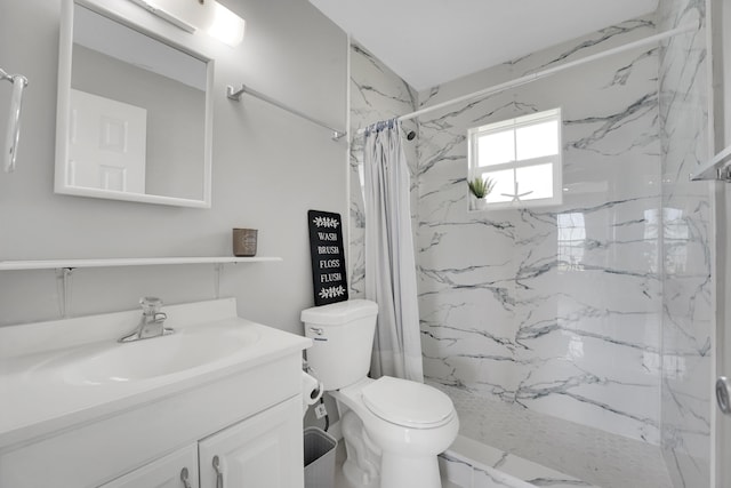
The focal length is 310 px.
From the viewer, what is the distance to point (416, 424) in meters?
1.21

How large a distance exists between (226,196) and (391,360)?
4.39ft

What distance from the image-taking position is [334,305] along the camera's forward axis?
66.0 inches

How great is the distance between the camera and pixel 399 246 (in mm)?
1883

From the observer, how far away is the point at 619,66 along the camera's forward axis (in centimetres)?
186

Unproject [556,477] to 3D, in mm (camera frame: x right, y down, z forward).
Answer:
(876, 1067, 1403)

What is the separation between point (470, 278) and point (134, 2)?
2347 millimetres

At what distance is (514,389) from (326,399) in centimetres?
134

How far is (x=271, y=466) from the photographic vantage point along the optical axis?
93cm

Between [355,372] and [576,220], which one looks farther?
[576,220]

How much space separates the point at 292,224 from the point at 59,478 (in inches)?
47.1

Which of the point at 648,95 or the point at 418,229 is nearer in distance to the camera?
the point at 648,95

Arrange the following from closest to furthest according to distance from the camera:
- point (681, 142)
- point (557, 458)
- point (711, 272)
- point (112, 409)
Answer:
point (112, 409)
point (711, 272)
point (681, 142)
point (557, 458)

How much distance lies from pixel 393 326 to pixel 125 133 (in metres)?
1.58

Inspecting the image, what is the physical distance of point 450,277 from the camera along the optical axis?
245 centimetres

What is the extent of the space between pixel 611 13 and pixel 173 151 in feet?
8.11

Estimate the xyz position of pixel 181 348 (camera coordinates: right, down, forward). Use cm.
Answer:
(-64, 36, 106)

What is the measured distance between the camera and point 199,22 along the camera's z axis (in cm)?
124

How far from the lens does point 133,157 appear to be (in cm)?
109

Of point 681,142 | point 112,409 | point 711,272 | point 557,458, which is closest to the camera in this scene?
point 112,409

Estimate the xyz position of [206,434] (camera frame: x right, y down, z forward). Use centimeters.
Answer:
(-41, 49, 79)

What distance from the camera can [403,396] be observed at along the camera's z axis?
142cm
